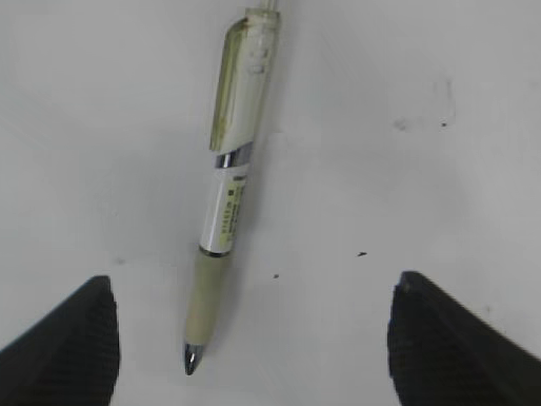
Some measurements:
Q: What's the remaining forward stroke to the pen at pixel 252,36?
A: 66mm.
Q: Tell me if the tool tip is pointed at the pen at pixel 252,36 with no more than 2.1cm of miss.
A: No.
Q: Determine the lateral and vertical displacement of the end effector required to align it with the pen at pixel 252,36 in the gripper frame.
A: Right by 2mm, up by 47mm.
